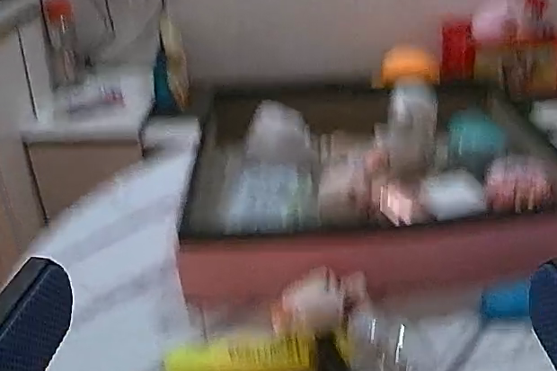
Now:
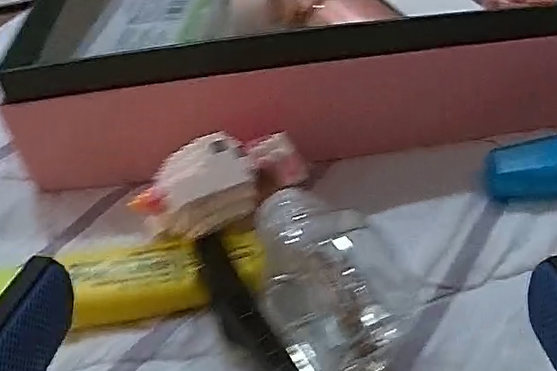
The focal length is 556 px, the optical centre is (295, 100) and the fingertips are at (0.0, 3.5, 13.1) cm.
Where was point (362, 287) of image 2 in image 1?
[406, 363]
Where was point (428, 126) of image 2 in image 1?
[446, 276]
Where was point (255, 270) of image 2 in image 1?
[345, 351]
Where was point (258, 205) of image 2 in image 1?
[344, 316]
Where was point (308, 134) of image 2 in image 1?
[372, 277]
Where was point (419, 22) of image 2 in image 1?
[445, 222]
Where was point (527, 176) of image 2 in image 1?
[505, 308]
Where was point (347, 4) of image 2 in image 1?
[396, 191]
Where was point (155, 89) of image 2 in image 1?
[282, 248]
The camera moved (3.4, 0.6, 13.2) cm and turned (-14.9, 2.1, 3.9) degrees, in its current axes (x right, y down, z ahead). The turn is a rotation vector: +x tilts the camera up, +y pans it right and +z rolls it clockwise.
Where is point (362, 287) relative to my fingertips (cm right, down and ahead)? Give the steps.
In image 1: (406, 363)
Lens distortion: too large to triangulate
Estimated depth ≈ 14.2 cm
Right of the camera ≈ 1.8 cm
Down from the camera ≈ 5.0 cm
From the fingertips = (right, down, depth) - fingertips = (1.8, 5.0, 14.2) - (0.0, 3.5, 13.1) = (1.8, 1.5, 1.1) cm
Is that point where the fingertips would close? maybe
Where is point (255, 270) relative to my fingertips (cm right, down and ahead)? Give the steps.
In image 1: (345, 351)
Lens distortion: too large to triangulate
Estimated depth ≈ 15.5 cm
Right of the camera ≈ -1.1 cm
Down from the camera ≈ 4.9 cm
From the fingertips = (right, down, depth) - fingertips = (-1.1, 4.9, 15.5) - (0.0, 3.5, 13.1) = (-1.1, 1.4, 2.4) cm
Is that point where the fingertips would close? no
